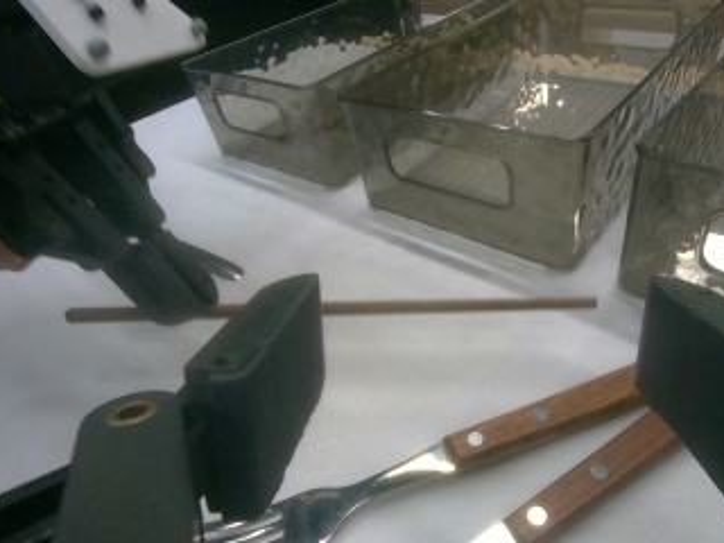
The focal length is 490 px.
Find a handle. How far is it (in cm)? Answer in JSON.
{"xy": [605, 397], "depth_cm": 19.1}
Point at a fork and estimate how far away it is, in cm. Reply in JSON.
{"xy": [302, 519], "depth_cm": 17.6}
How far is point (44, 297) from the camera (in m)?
0.300
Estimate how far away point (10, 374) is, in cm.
25.5
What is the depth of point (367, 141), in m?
0.291
